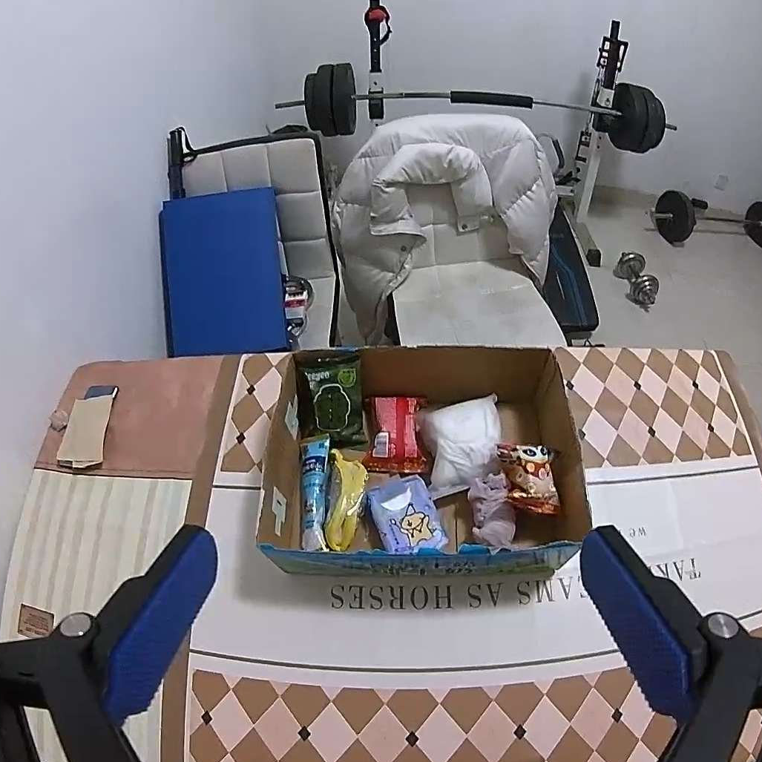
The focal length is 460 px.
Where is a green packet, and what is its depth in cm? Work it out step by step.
Position in the image: (332, 372)
Edge pixels: (328, 352), (336, 445)
Size in the image = sqrt((336 - 328)^2 + (445 - 352)^2) = 93 px
Actual size ≈ 11.4 cm
Distance from the camera = focal length * actual size / size in the image = 460 * 11.4 / 93 = 56.4 cm
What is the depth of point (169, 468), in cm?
56.9
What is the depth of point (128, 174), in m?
0.773
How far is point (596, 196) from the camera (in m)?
2.113
